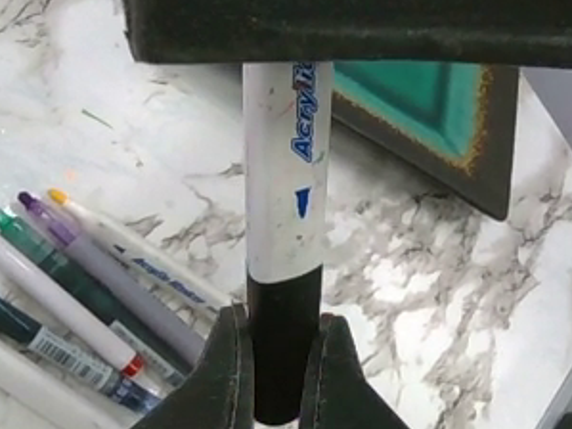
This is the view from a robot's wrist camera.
| the white pen seen at (278, 154) depth value | 10.6 centimeters |
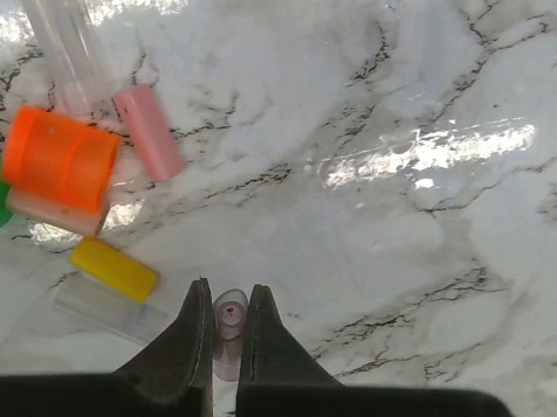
| the small translucent purple pen cap seen at (228, 311) depth value | 12.2 centimeters |
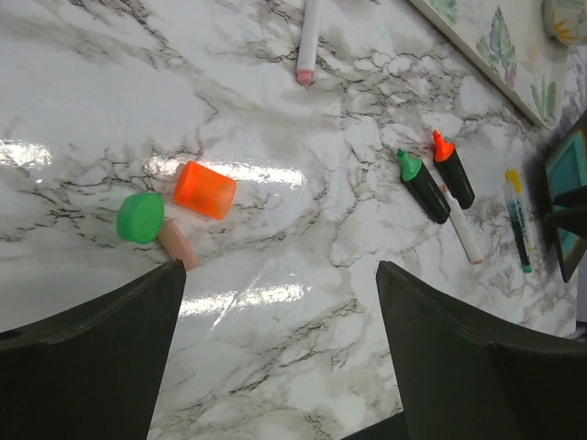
| the pink cap seen at (177, 243) depth value | 20.6 centimeters |
